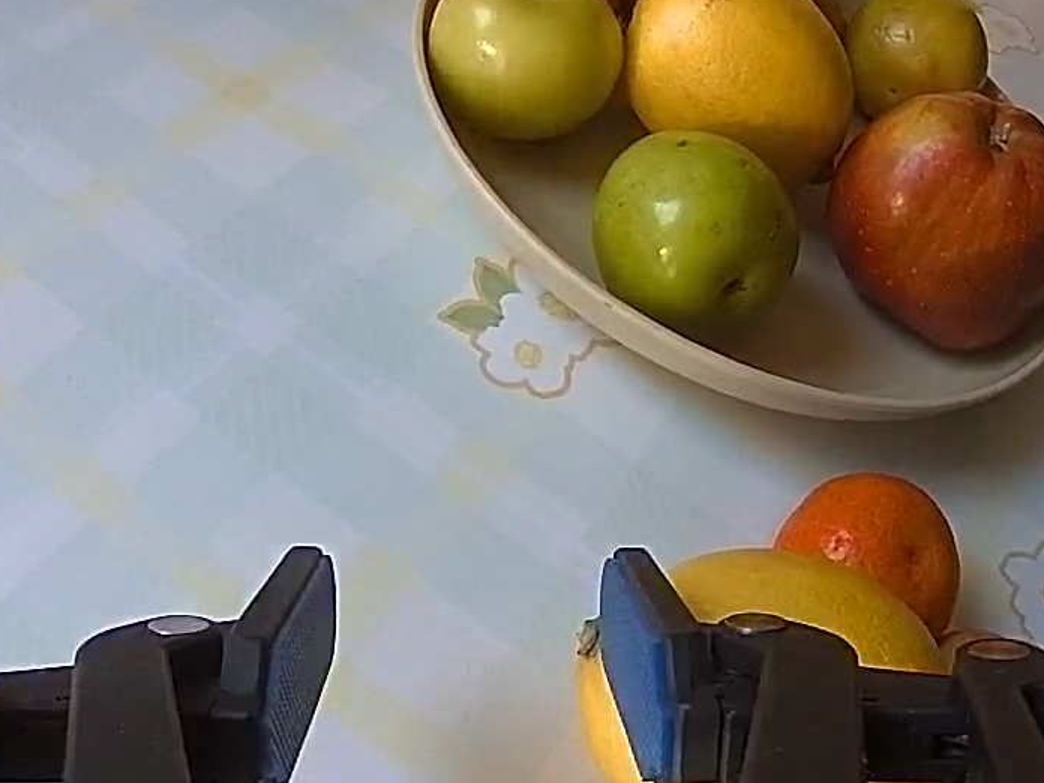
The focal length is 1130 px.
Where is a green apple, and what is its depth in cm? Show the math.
Pixel: (522, 36)
Edges: (428, 50), (623, 50)
Size in the image = 623 − 428 = 195 px
Actual size ≈ 4.7 cm
Distance = focal length × actual size / size in the image = 1130 × 4.7 / 195 = 27.2 cm
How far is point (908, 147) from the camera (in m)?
0.25
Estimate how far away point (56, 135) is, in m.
0.26
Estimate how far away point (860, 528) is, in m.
0.20
